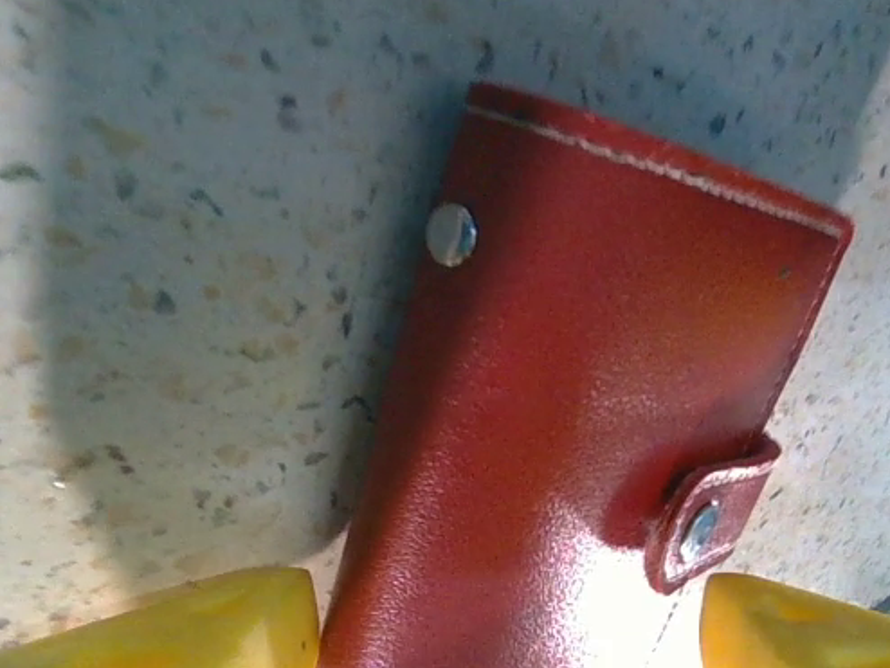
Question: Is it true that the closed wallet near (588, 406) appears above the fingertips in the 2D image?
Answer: yes

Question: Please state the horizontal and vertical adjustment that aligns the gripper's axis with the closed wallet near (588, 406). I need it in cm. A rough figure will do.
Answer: right: 1cm / up: 3cm

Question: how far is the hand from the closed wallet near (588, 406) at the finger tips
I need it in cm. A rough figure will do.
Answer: 3cm

